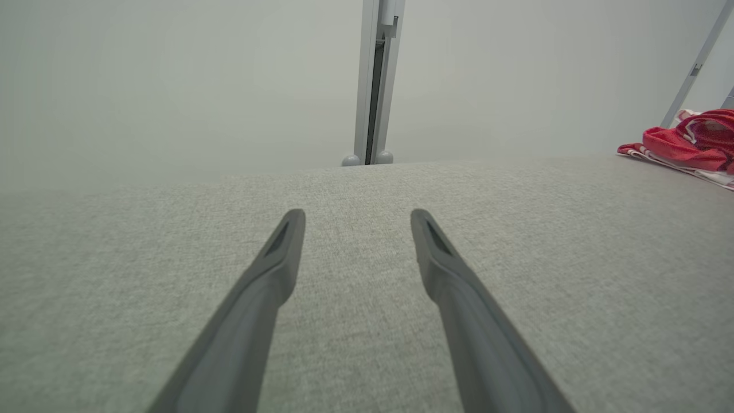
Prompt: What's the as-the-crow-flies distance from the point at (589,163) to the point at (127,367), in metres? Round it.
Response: 0.45 m

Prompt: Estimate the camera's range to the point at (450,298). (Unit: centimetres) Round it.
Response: 7 cm

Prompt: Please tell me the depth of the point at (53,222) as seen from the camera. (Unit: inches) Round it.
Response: 7 in

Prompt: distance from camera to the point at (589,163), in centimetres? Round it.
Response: 33 cm

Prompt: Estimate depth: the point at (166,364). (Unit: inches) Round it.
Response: 4 in

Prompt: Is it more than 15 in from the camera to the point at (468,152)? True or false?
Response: True

